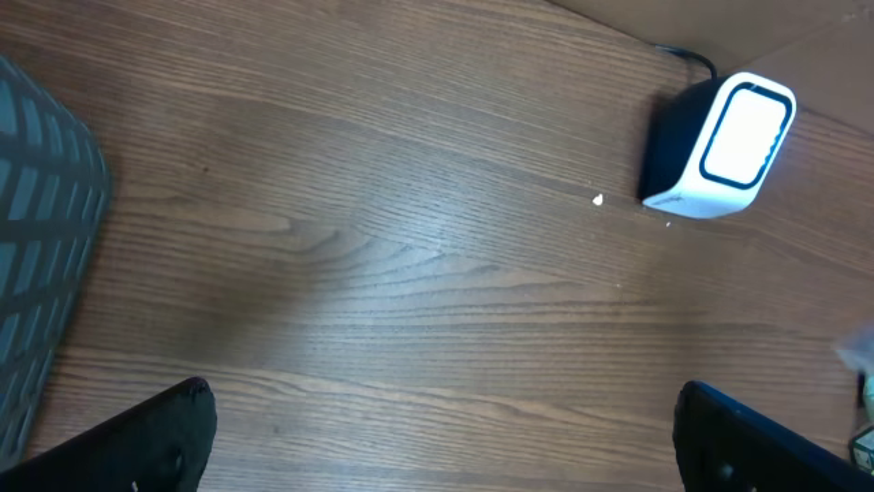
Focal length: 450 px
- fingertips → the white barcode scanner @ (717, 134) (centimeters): 39.9
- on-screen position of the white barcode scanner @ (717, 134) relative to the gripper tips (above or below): above
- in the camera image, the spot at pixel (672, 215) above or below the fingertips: above
